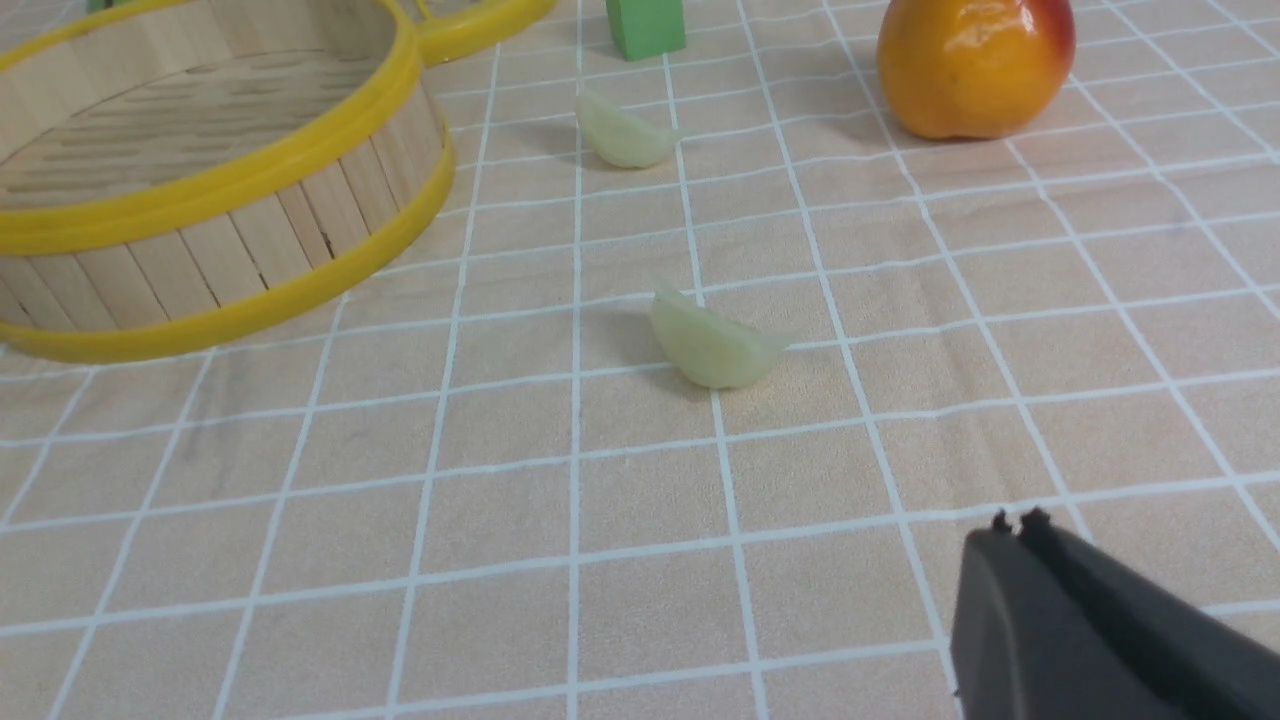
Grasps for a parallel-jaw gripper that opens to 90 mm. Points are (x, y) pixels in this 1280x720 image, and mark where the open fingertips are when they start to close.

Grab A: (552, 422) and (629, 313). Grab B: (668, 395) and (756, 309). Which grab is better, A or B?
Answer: B

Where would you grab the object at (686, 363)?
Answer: [[642, 324], [776, 379]]

